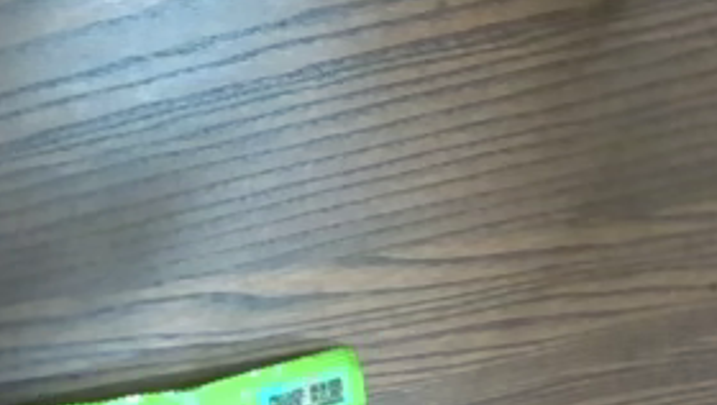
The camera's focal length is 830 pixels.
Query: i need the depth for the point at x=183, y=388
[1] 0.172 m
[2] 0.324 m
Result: 2
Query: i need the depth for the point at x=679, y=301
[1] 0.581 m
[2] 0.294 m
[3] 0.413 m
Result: 3
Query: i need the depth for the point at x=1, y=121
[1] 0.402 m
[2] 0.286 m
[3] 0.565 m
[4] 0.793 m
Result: 2
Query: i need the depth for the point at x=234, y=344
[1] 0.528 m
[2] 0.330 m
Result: 2
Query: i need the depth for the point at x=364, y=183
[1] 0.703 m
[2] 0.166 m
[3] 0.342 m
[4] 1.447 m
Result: 3
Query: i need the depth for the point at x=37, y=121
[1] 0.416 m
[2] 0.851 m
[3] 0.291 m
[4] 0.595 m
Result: 3
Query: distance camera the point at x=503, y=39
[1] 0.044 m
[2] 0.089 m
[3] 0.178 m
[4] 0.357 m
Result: 4
